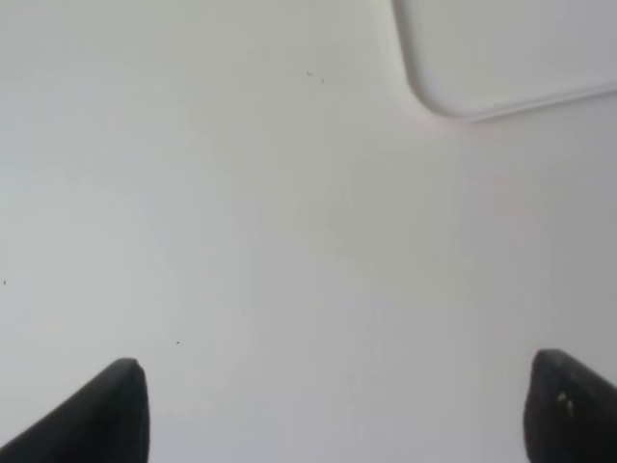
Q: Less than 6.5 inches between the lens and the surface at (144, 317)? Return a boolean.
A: False
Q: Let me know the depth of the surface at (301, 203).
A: Approximately 14.6 inches
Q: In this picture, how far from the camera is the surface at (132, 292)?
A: Approximately 14.8 inches
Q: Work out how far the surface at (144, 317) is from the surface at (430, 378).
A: Approximately 7.2 inches
